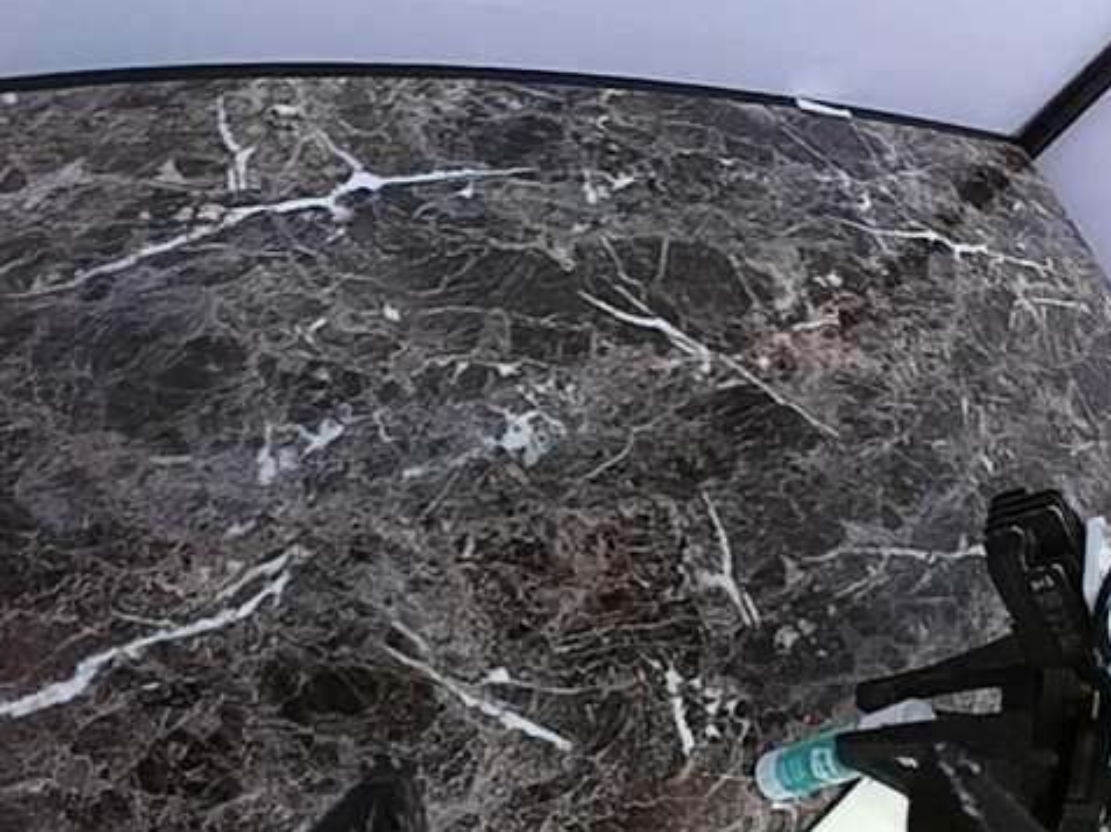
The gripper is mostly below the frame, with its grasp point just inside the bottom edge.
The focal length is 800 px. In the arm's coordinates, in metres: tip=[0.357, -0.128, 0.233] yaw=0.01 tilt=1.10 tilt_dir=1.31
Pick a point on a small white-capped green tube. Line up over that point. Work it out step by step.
Small white-capped green tube: pixel (797, 770)
Going straight down, the gripper lands at: (398, 827)
Offset right in the image ≈ 0.160 m
Offset up in the image ≈ 0.029 m
Image right, in the arm's axes = (cos(yaw), sin(yaw)) = (cos(0.01), sin(0.01)) = (1.000, 0.010)
Image up, in the arm's axes = (-sin(yaw), cos(yaw)) = (-0.010, 1.000)
Move = offset right * image right + offset up * image up = 0.160 * (1.000, 0.010) + 0.029 * (-0.010, 1.000) = (0.160, 0.031) m
Goal = tip + move = (0.357, -0.128) + (0.160, 0.031) = (0.517, -0.097) m
Length of the move = sqrt(0.160^2 + 0.031^2) = 0.163 m
Lined up before the move (within 0.02 m)? 0.163 >= 0.02, so no
